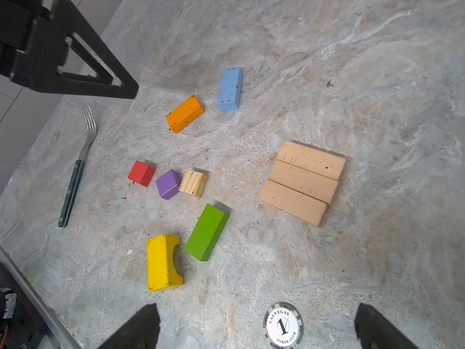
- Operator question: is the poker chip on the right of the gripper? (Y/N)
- Y
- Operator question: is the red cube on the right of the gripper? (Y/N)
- N
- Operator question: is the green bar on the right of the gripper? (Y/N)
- N
